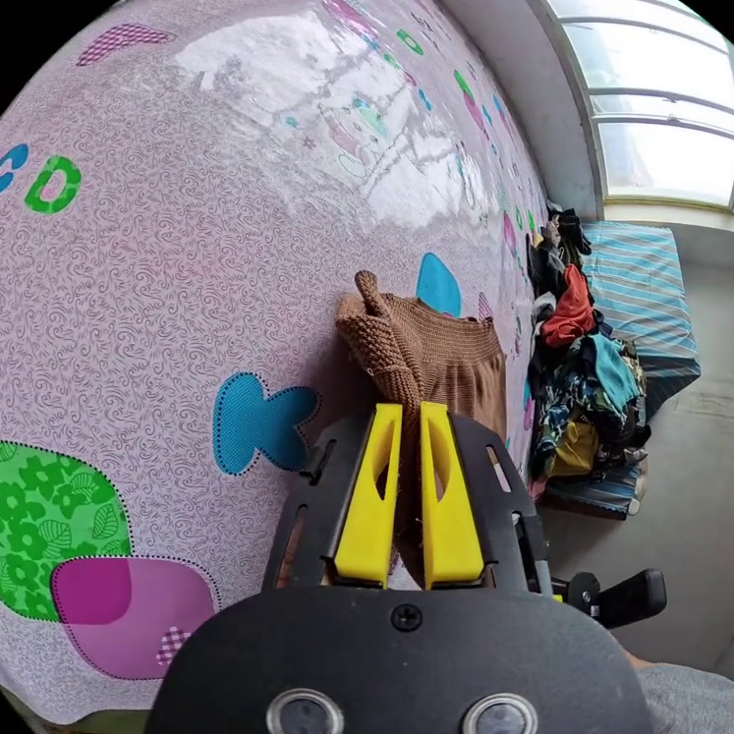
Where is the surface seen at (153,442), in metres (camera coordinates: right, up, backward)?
(-0.137, -0.042, -0.143)

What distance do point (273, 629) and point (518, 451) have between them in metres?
0.992

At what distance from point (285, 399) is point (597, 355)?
1347 millimetres

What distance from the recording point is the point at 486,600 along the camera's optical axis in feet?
0.132

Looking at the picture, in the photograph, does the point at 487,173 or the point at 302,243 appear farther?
the point at 487,173

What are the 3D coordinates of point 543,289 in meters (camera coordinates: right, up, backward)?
(0.718, 0.346, -0.988)

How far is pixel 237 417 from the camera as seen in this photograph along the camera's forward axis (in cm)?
18.8

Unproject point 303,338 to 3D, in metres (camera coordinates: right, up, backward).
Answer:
(-0.054, 0.024, -0.231)

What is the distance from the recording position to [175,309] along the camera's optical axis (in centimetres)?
15.7

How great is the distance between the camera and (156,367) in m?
0.149

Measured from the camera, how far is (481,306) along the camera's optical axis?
530 mm

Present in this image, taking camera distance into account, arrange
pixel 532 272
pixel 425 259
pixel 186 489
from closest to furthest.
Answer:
pixel 186 489 < pixel 425 259 < pixel 532 272

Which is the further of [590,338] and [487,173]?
[590,338]

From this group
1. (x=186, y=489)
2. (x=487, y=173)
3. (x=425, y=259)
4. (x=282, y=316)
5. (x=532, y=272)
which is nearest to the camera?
(x=186, y=489)

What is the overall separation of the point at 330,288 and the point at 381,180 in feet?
0.561

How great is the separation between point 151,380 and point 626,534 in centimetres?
251.4

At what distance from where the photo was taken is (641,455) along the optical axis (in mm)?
1048

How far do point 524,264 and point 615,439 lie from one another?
97.2 centimetres

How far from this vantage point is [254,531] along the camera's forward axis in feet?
0.617

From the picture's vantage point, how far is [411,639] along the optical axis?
3.6 centimetres

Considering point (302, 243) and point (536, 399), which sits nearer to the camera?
point (302, 243)

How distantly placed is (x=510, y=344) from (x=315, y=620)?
780 mm

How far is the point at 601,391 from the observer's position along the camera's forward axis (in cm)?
97.2
